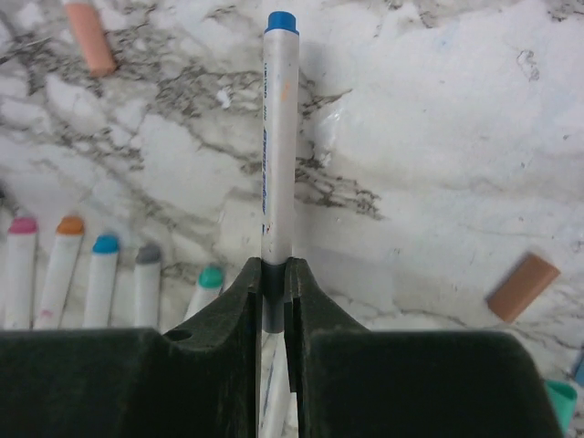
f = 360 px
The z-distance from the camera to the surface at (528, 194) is 14.9 centimeters.
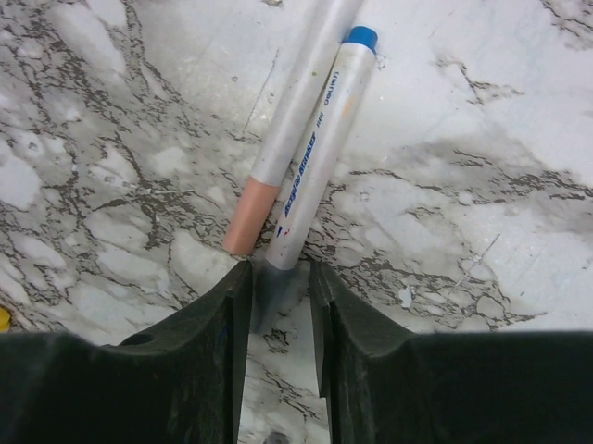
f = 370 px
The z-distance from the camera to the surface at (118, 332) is 16.3 centimeters.
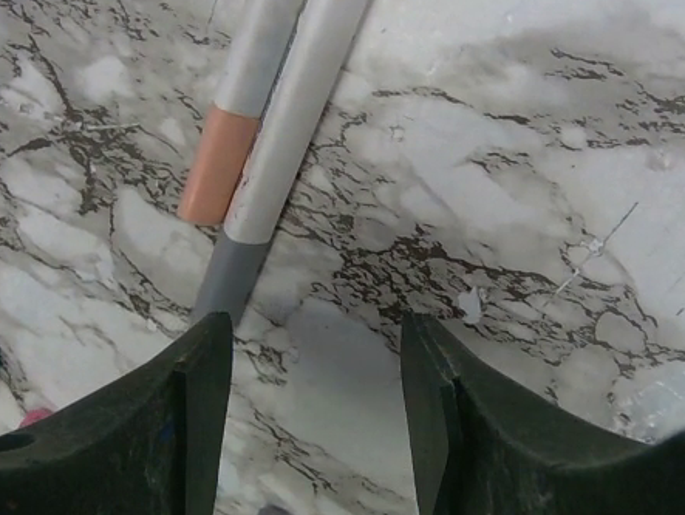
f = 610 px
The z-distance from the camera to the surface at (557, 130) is 13.6 centimeters.
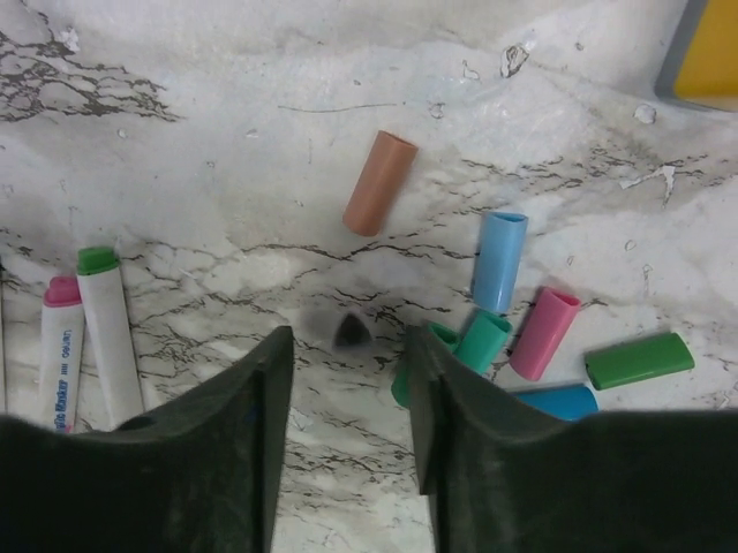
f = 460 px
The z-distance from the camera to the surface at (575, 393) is 15.8 centimeters.
